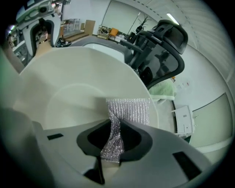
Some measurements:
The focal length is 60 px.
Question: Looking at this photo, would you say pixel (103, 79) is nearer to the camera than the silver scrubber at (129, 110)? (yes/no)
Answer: No

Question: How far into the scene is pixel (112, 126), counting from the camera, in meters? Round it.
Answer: About 0.10 meters

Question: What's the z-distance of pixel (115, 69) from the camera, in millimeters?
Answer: About 134 millimeters

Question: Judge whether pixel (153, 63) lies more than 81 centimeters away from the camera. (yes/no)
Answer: No

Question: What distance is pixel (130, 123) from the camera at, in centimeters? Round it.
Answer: About 9 centimeters

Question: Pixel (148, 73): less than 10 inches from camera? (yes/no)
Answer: No

